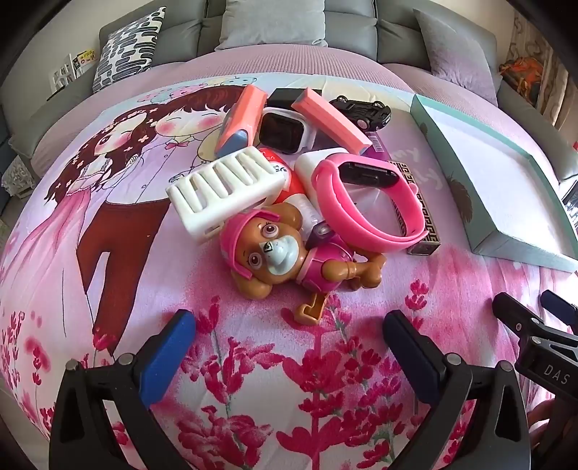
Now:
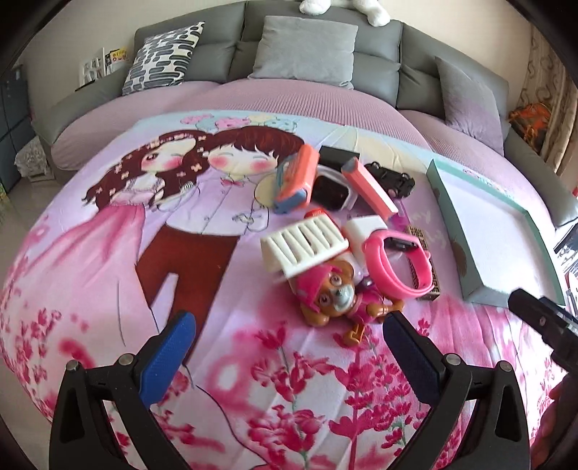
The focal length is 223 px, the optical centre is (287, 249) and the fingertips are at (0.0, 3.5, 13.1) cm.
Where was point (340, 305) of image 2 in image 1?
[277, 266]
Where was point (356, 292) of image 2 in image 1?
[306, 246]
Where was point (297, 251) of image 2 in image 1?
[205, 195]
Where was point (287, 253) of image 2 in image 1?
[190, 199]
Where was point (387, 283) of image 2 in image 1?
[349, 228]
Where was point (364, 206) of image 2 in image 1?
[327, 143]
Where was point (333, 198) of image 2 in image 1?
[290, 140]
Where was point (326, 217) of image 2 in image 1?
[255, 150]
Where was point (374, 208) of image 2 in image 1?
[337, 140]
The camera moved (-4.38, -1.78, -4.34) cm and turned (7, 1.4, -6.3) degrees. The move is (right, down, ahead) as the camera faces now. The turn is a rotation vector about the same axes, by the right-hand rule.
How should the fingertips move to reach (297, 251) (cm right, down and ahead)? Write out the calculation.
In image 1: (205, 195)
Lens distortion: small
With the camera's turn undone = (205, 195) rotated by (-7, -1.4, 6.3) degrees = (206, 214)
Parallax in x = 206 - 297 = -91 px
Pixels from centre = 206 - 287 = -81 px
Depth = (focal length * move right - pixels from centre * move ahead) / parallax = (223 * (-4.38) - (-81) * (-4.34)) / (-91) = (-976.74 - 351.54) / (-91) = -1328.28 / (-91) = 14.6 cm
Right of the camera = (x - centre x) * depth / focal length = (297 - 287) * 14.6 / 223 = 0.7 cm
Down from the camera = (y - centre y) * depth / focal length = (251 - 249) * 14.6 / 223 = 0.1 cm
Offset = (right, down, depth) - fingertips = (0.7, 0.1, 14.6) - (0.0, 3.5, 13.1) = (0.7, -3.4, 1.5) cm
Between the fingers? no
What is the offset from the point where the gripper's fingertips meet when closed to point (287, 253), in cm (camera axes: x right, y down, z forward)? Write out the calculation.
In image 1: (190, 199)
Lens distortion: small
With the camera's turn undone = (190, 199) rotated by (-7, -1.4, 6.3) degrees = (190, 216)
Parallax in x = 190 - 287 = -97 px
Pixels from centre = 190 - 287 = -97 px
Depth = (focal length * move right - pixels from centre * move ahead) / parallax = (223 * (-4.38) - (-97) * (-4.34)) / (-97) = (-976.74 - 420.98) / (-97) = -1397.72 / (-97) = 14.4 cm
Right of the camera = (x - centre x) * depth / focal length = (287 - 287) * 14.4 / 223 = 0.0 cm
Down from the camera = (y - centre y) * depth / focal length = (253 - 249) * 14.4 / 223 = 0.3 cm
Offset = (right, down, depth) - fingertips = (0.0, 0.3, 14.4) - (0.0, 3.5, 13.1) = (0.0, -3.2, 1.3) cm
Between the fingers? no
